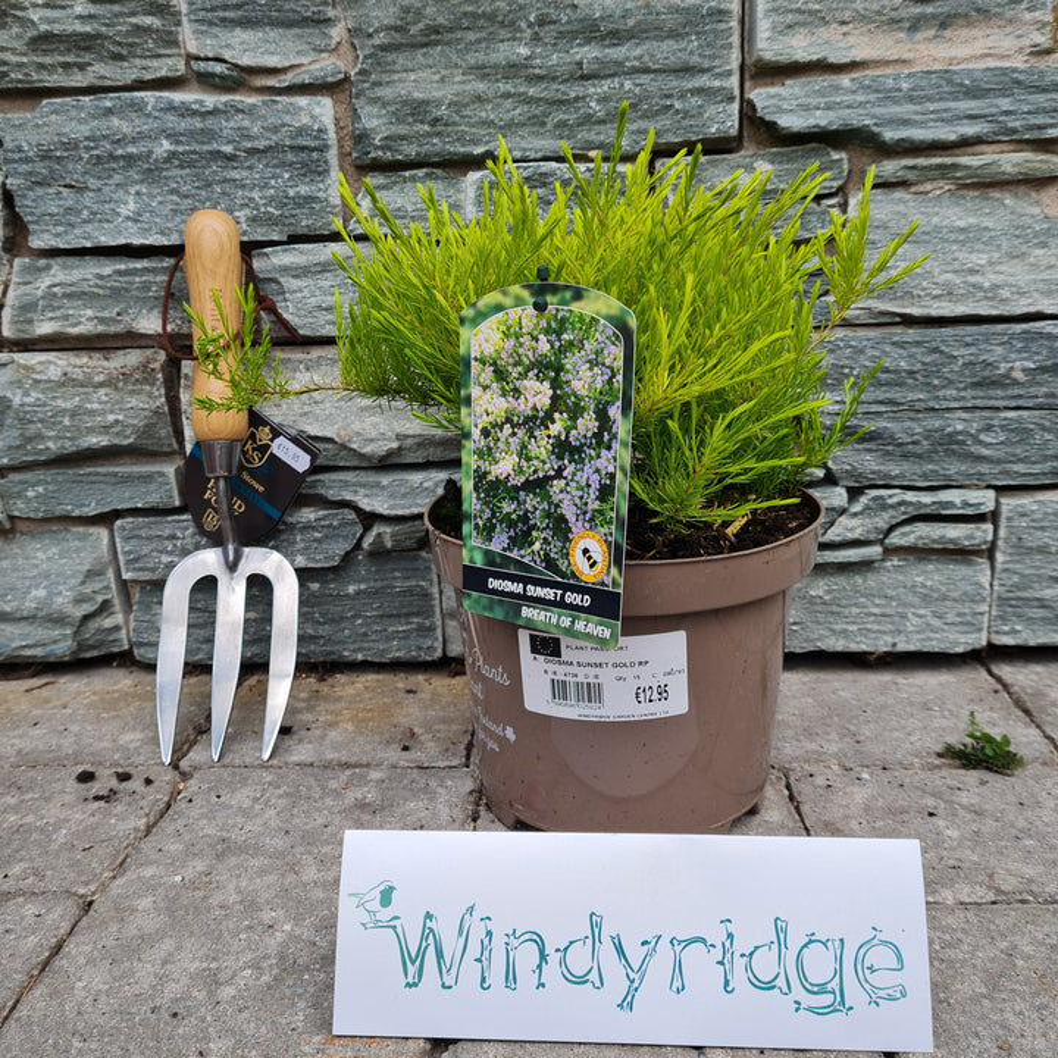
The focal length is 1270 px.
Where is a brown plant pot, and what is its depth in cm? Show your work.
Location: (644, 751)
Edges: (482, 783), (814, 560)
Apparent span = √((814 - 482)² + (783 - 560)²) = 400 px
True span ≈ 19.5 cm
Depth = focal length × true span / apparent span = 1270 × 19.5 / 400 = 61.9 cm
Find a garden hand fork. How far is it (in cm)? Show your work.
Location: (219, 470)
Edges: (215, 210), (219, 753)
Apparent span = √((219 - 215)² + (753 - 210)²) = 543 px
True span ≈ 32.2 cm
Depth = focal length × true span / apparent span = 1270 × 32.2 / 543 = 75.3 cm
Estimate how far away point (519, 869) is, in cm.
55.3
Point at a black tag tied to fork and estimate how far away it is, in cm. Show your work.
Location: (253, 481)
Edges: (197, 525), (307, 438)
Apparent span = √((307 - 197)² + (525 - 438)²) = 140 px
True span ≈ 8.8 cm
Depth = focal length × true span / apparent span = 1270 × 8.8 / 140 = 79.8 cm
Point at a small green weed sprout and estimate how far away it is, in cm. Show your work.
Location: (983, 751)
Edges: (945, 742), (1023, 763)
Apparent span = √((1023 - 945)² + (763 - 742)²) = 81 px
True span ≈ 4.5 cm
Depth = focal length × true span / apparent span = 1270 × 4.5 / 81 = 70.6 cm
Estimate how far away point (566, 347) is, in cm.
53.7
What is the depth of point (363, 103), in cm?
75.0
